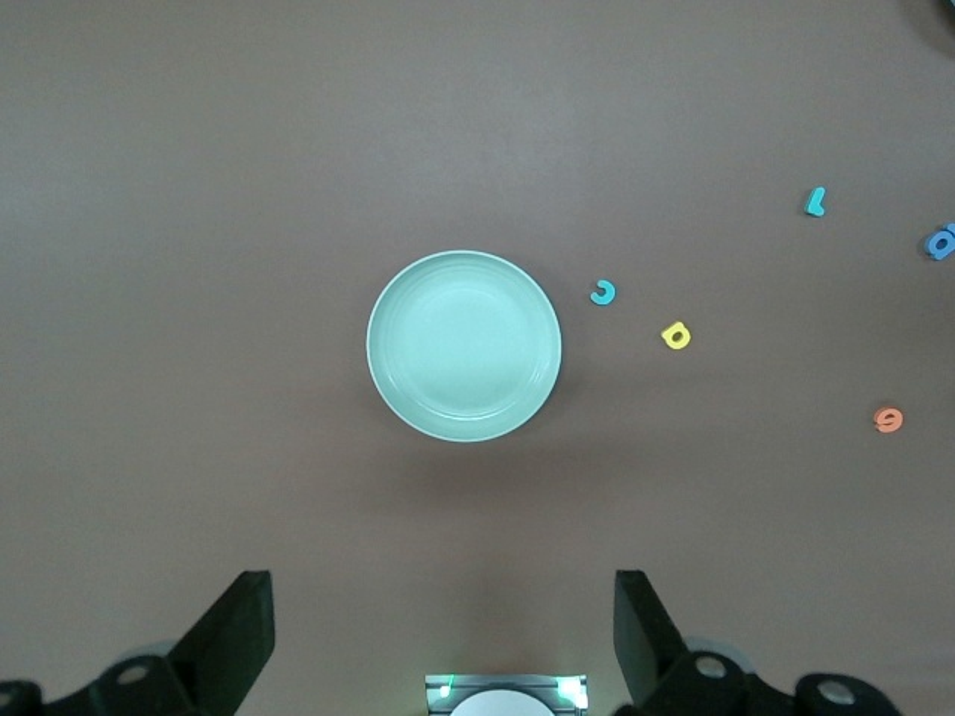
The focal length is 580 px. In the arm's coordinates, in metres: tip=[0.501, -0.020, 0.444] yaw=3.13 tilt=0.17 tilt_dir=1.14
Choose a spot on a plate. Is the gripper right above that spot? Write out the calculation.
Plate: at (463, 327)
Where the gripper would land: (502, 320)
Error right in the image ≈ -0.040 m
Error up in the image ≈ -0.007 m
Image right, in the arm's axes = (cos(yaw), sin(yaw)) = (cos(3.13), sin(3.13)) = (-1.000, 0.012)
Image up, in the arm's axes = (-sin(yaw), cos(yaw)) = (-0.012, -1.000)
Move = error right · image right + error up · image up = -0.040 · (-1.000, 0.012) + (-0.007) · (-0.012, -1.000) = (0.040, 0.007) m
Goal = tip + move = (0.501, -0.020) + (0.040, 0.007) = (0.541, -0.013) m
Distance to move = √(0.040² + 0.007²) = 0.041 m
Lined up (within 0.02 m)? 0.041 ≥ 0.02, so no
